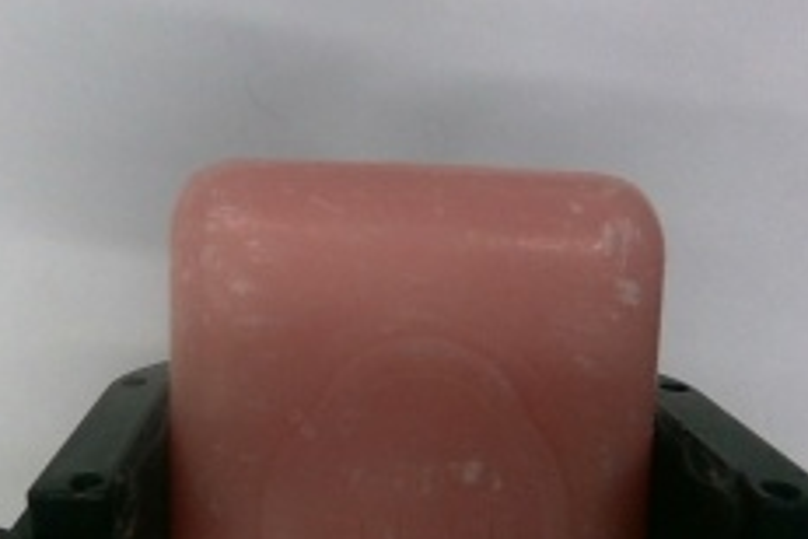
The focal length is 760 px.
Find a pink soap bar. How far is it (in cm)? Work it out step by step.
Location: (414, 362)
Endpoints: (176, 483), (645, 483)
Apparent size = 645 − 176 = 469 px
Physical size ≈ 4.7 cm
Distance from the camera = focal length × physical size ÷ apparent size = 760 × 4.7 ÷ 469 = 7.6 cm
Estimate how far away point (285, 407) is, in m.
0.071
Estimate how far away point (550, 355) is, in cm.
7.1
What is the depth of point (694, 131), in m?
0.181
